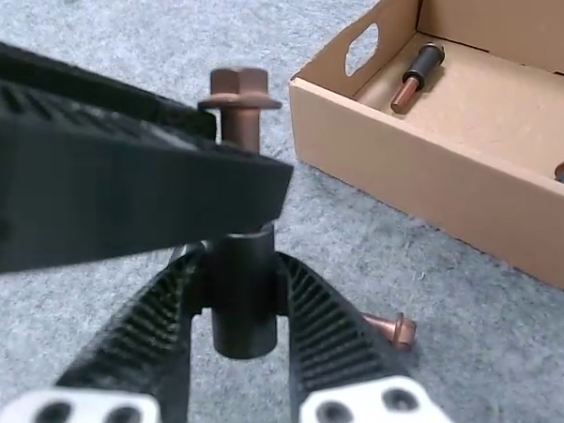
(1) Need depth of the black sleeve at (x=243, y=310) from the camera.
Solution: Its depth is about 12.5 cm.
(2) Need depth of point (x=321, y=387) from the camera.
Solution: Its depth is about 8.6 cm.
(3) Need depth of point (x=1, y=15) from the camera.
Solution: Its depth is about 49.3 cm.
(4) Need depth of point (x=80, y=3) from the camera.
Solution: Its depth is about 48.3 cm.
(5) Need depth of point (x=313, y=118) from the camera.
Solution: Its depth is about 25.0 cm.
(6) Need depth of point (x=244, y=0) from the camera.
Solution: Its depth is about 44.1 cm.
